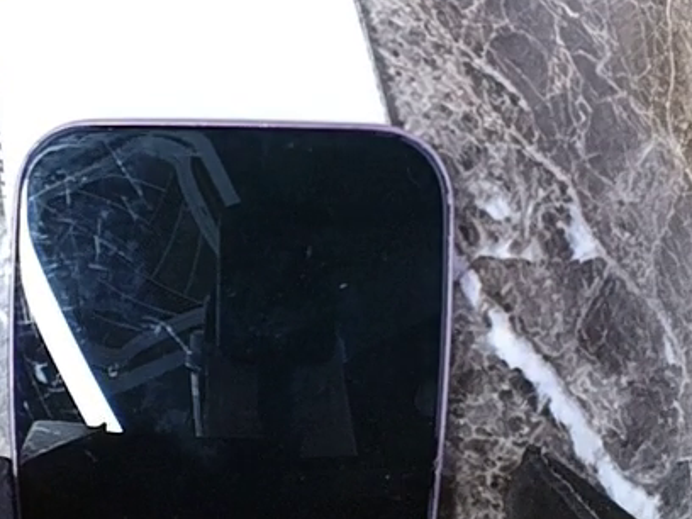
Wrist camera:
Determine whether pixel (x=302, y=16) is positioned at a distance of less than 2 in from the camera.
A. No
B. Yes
A

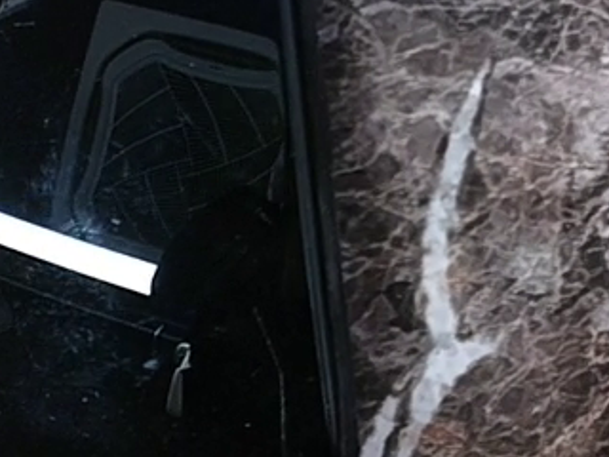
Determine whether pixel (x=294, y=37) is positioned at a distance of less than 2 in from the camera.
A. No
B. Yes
A

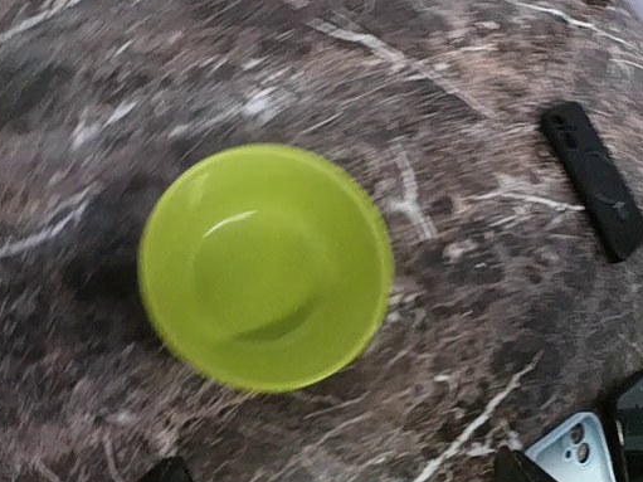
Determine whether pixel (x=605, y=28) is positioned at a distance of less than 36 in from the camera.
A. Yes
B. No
A

